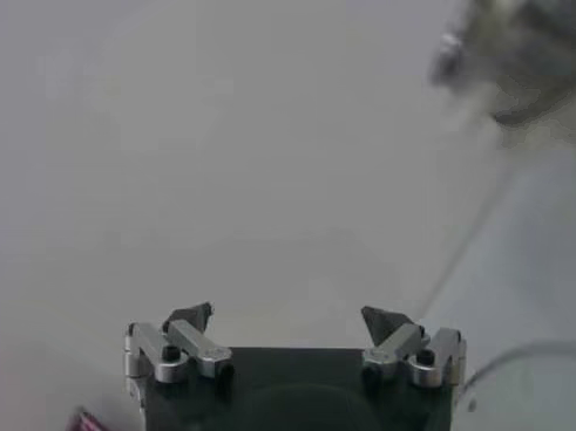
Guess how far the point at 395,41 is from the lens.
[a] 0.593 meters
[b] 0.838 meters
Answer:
a
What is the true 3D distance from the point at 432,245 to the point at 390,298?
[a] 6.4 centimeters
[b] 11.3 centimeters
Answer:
b
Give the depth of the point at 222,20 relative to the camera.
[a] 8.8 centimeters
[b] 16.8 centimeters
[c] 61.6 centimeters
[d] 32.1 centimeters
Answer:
c
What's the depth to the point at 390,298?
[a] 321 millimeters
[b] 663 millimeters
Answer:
b
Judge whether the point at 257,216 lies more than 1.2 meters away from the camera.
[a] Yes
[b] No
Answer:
b
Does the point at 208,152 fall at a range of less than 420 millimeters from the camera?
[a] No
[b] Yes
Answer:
a
